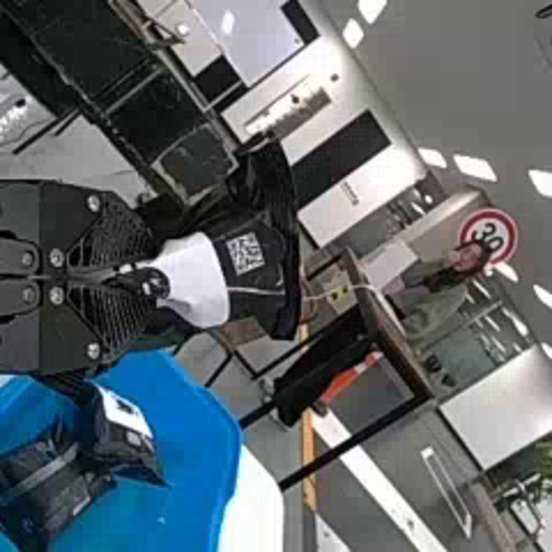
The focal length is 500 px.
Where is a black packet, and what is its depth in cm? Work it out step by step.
Pixel: (37, 486)
Endpoints: (9, 453), (72, 520)
Apparent size = √((72 - 9)² + (520 - 453)²) = 92 px
Real size ≈ 7.0 cm
Distance from the camera = focal length · real size / apparent size = 500 · 7.0 / 92 = 38.0 cm
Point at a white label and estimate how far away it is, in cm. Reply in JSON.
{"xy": [123, 412], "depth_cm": 48.6}
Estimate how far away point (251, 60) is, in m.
5.862
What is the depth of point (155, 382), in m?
0.586
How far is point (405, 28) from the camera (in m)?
4.719
